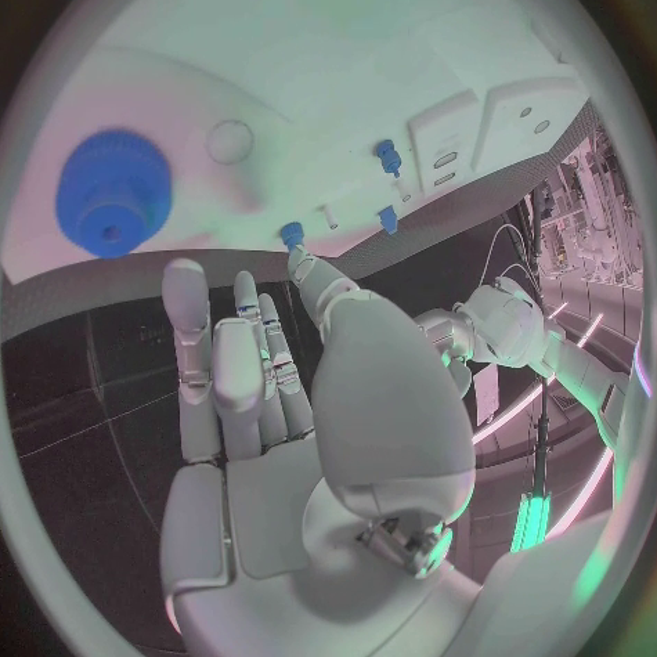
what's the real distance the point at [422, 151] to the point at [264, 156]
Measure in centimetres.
The distance is about 11.8 centimetres.

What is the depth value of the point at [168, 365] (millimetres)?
534 millimetres or so.

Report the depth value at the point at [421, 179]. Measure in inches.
I'd say 6.1 inches.

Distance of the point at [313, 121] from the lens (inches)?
That's 3.0 inches.

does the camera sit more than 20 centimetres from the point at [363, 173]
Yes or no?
no

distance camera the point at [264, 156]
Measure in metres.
It's about 0.087 metres away.

